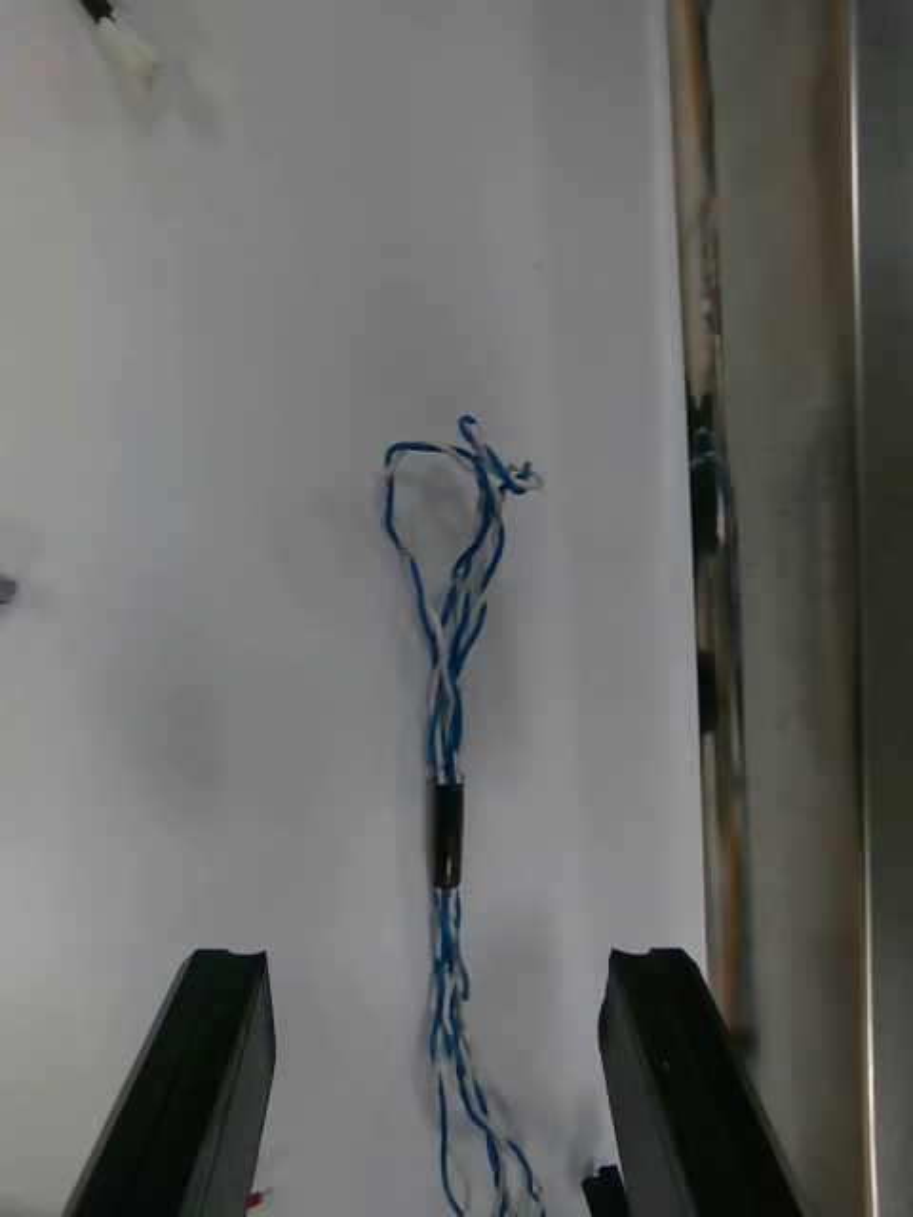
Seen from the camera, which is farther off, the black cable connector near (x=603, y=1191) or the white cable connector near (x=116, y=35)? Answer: The black cable connector sits farther back.
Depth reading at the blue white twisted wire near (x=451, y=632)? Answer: 13.2 centimetres from the camera.
